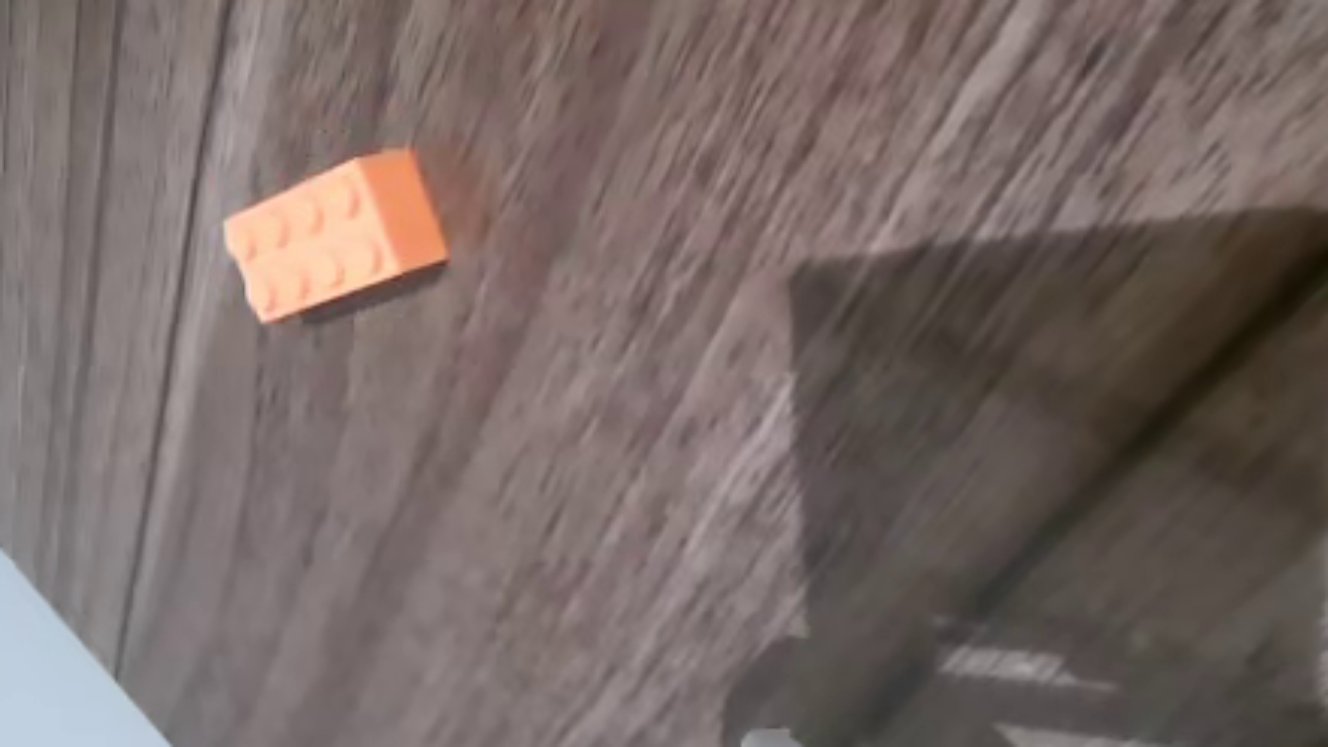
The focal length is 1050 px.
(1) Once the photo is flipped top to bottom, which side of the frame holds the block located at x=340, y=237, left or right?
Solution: Left
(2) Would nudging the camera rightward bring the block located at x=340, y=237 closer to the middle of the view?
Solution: No
